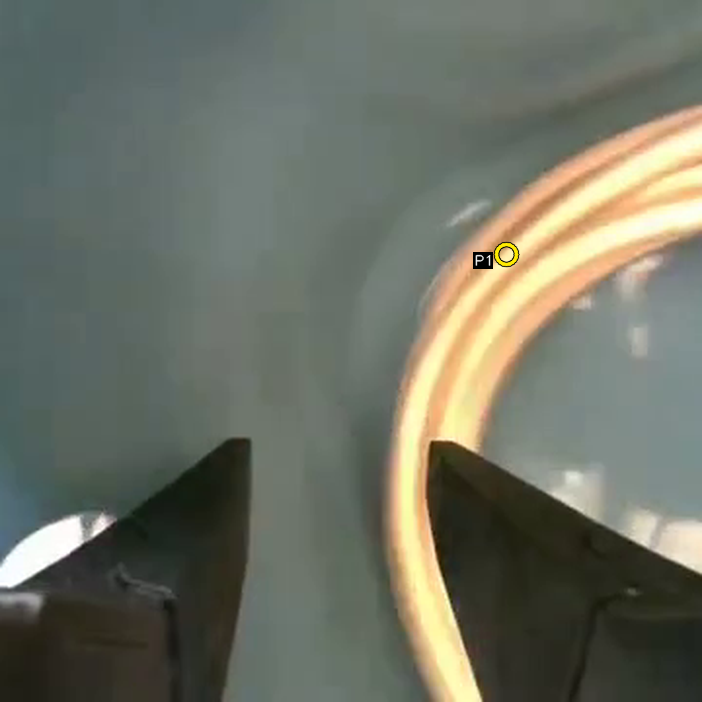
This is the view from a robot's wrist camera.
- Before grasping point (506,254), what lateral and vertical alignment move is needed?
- I'd say 3.3 cm right and 3.3 cm up.
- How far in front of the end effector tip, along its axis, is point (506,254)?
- About 2.3 cm.
